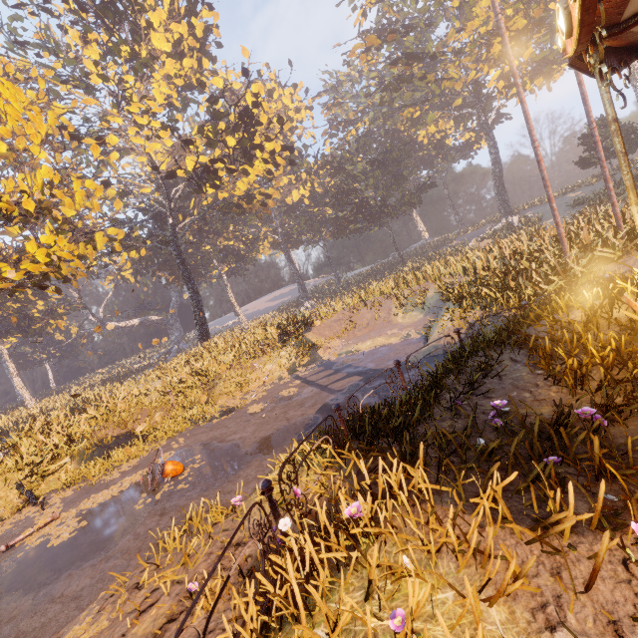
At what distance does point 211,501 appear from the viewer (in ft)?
21.5

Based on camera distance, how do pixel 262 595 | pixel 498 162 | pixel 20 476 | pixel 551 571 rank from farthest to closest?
pixel 498 162 → pixel 20 476 → pixel 262 595 → pixel 551 571

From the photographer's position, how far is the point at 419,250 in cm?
5409

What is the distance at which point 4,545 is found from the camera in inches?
297

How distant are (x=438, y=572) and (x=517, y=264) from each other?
12603 millimetres

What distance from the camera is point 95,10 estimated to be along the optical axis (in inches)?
838

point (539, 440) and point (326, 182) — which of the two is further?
point (326, 182)

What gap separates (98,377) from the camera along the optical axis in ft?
187

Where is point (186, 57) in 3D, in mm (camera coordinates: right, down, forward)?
(-12215, -24199, 29500)

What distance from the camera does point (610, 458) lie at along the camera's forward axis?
3203 millimetres

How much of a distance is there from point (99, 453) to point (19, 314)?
36416 millimetres

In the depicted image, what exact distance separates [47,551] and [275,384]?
363 inches

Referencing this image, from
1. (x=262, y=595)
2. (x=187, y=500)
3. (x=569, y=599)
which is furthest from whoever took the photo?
(x=187, y=500)

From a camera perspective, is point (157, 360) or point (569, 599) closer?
point (569, 599)

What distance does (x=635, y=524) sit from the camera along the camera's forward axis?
215 cm

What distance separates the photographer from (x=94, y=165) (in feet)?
111

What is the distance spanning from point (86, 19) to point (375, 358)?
30.0 m

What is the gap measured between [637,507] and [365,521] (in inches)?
83.9

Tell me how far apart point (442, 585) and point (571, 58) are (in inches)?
255

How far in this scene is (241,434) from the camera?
9.93 meters

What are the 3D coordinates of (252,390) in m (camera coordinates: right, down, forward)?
(-3.20, 3.44, 15.40)

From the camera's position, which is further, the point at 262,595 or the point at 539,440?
the point at 262,595

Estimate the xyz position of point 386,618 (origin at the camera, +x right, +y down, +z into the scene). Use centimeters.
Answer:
(47, 210, 224)
